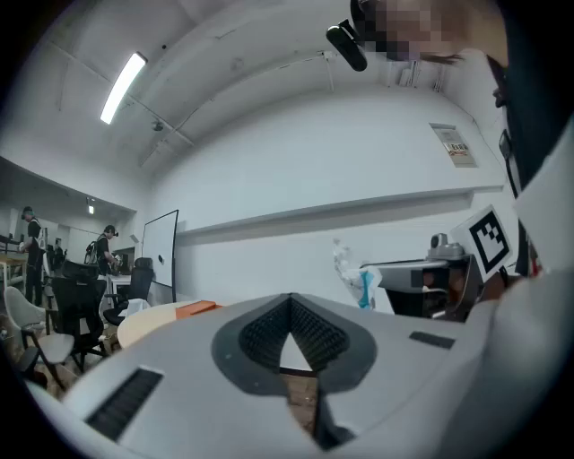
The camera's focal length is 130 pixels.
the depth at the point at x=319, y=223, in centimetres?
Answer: 106.8 cm
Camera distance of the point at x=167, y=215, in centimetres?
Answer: 141.2 cm
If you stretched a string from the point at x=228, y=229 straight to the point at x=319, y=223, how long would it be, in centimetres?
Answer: 94.2 cm
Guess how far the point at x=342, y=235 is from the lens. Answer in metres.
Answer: 0.990 m
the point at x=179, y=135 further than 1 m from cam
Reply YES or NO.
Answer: YES
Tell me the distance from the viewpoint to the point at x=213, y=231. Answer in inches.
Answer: 56.9 in
